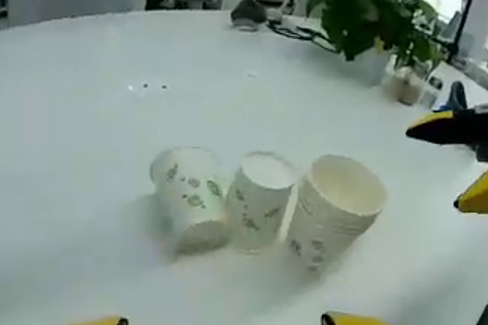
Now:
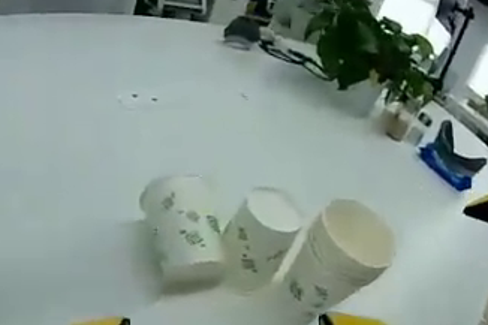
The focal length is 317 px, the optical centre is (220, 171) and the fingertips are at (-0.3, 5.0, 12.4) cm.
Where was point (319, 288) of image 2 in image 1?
[316, 241]
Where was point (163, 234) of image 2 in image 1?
[169, 202]
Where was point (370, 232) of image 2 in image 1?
[359, 183]
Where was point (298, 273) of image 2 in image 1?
[295, 230]
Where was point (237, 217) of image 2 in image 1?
[235, 181]
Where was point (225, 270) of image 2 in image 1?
[229, 230]
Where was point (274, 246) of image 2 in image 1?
[269, 203]
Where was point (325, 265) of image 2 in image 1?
[317, 219]
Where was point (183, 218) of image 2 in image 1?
[185, 185]
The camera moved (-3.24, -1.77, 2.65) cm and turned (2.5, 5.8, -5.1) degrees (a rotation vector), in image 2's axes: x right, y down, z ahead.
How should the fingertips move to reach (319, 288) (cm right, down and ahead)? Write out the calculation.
Match in image 1: (316, 241)
Lens distortion: too large to triangulate
Depth by eye ≈ 23.8 cm
Right of the camera ≈ 8.1 cm
Down from the camera ≈ 9.5 cm
From the fingertips = (right, down, depth) - fingertips = (8.1, 9.5, 23.8) - (-0.3, 5.0, 12.4) = (8.4, 4.5, 11.4) cm
Between the fingers? no
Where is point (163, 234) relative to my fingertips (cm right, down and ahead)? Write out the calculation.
Match in image 1: (169, 202)
Lens distortion: small
With the camera's turn undone = (169, 202) rotated by (-2.5, -5.8, 5.1) degrees = (132, 211)
Parallax in x = 132 - 163 = -31 px
Pixels from centre = 132 - 220 = -88 px
Depth = (focal length * move right - pixels from centre * move ahead) / parallax = (317 * (-3.24) - (-88) * 2.65) / (-31) = (-1027.08 - (-233.2)) / (-31) = -793.88 / (-31) = 25.6 cm
Right of the camera = (x - centre x) * depth / focal length = (163 - 220) * 25.6 / 317 = -4.6 cm
Down from the camera = (y - centre y) * depth / focal length = (234 - 171) * 25.6 / 317 = 5.1 cm
From the fingertips = (right, down, depth) - fingertips = (-4.6, 5.1, 25.6) - (-0.3, 5.0, 12.4) = (-4.3, 0.1, 13.2) cm
Between the fingers? no
